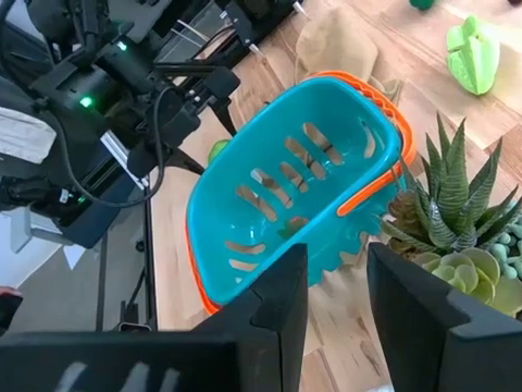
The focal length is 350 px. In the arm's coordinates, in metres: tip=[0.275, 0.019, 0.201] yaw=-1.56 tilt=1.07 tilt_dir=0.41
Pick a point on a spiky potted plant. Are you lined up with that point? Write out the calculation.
Spiky potted plant: pixel (464, 222)
Going straight down, the gripper lands at: (489, 355)
Offset right in the image ≈ 0.021 m, after correcting for the viewing angle (in raw pixels, the point is left of the landing spot)
Offset up in the image ≈ 0.060 m
Image right, in the arm's axes = (cos(yaw), sin(yaw)) = (cos(-1.56), sin(-1.56)) = (0.011, -1.000)
Image up, in the arm's axes = (-sin(yaw), cos(yaw)) = (1.000, 0.011)
Move = offset right × image right + offset up × image up = 0.021 × (0.011, -1.000) + 0.060 × (1.000, 0.011) = (0.060, -0.020) m
Target = tip + move = (0.275, 0.019) + (0.060, -0.020) = (0.335, -0.001) m
Distance to move = √(0.060² + (-0.020)²) = 0.063 m
Lined up (within 0.02 m)? 0.063 ≥ 0.02, so no
